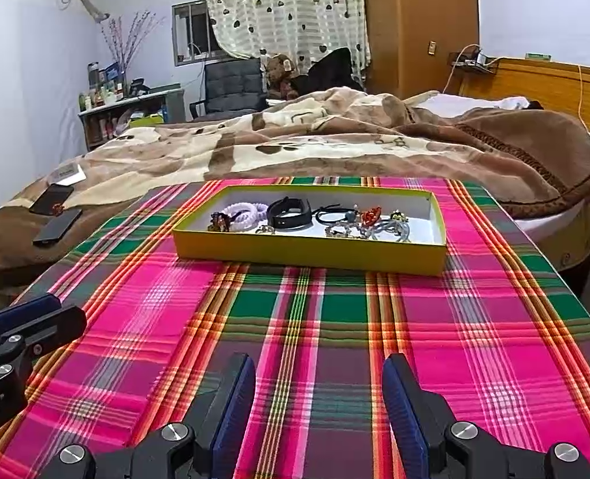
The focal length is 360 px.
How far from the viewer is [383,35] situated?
6.883 ft

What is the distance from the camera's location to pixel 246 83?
2528 mm

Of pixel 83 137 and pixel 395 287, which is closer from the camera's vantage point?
pixel 395 287

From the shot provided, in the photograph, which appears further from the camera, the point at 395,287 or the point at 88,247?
the point at 88,247

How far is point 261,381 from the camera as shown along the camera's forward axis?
0.721 feet

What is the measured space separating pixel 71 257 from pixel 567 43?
187.5 cm

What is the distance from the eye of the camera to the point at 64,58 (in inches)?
75.32

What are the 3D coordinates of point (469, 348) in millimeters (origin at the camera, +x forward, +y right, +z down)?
(228, 127, 77)

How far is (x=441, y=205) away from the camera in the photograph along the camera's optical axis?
0.470m

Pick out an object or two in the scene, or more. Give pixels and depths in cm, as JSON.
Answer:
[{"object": "yellow box", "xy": [307, 253], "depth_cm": 33.7}, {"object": "table", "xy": [492, 349], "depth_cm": 22.3}, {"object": "jewelry", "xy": [298, 221], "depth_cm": 41.9}]

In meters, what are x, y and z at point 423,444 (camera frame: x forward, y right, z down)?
(0.069, 0.030, 0.047)

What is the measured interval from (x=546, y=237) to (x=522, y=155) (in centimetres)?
26.5

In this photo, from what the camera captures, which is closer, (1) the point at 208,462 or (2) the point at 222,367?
(1) the point at 208,462

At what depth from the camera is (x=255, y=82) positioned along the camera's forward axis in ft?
8.289

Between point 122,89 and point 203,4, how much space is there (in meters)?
0.922

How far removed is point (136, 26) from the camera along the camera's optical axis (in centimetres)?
234.0

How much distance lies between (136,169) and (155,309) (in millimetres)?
791

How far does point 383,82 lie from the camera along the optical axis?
7.374ft
